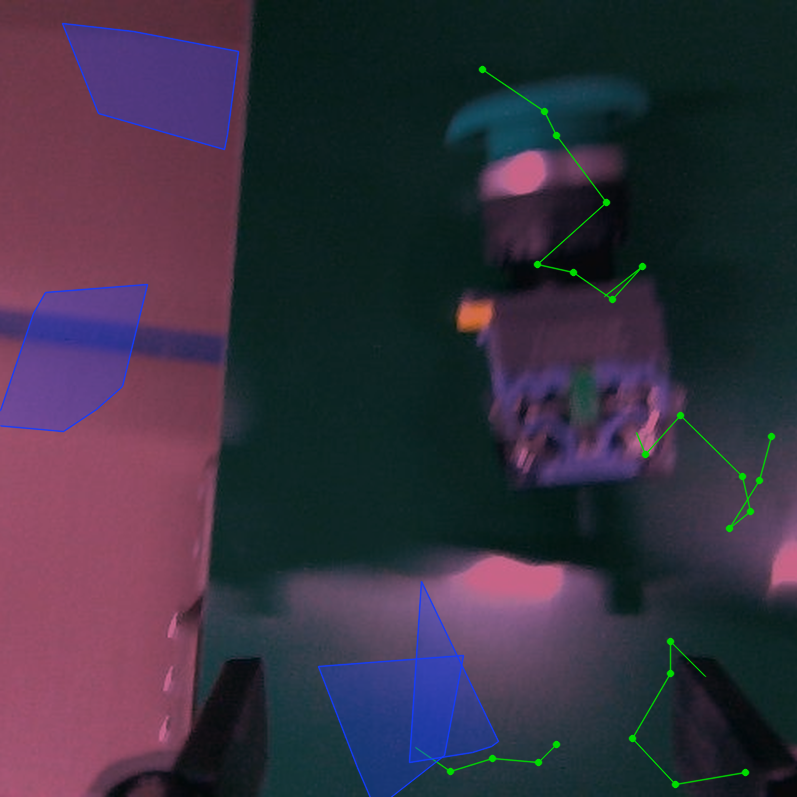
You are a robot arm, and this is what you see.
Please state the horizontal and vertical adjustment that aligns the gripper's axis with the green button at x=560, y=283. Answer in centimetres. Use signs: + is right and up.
[1.7, 8.2]

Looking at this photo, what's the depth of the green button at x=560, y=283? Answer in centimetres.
15.6

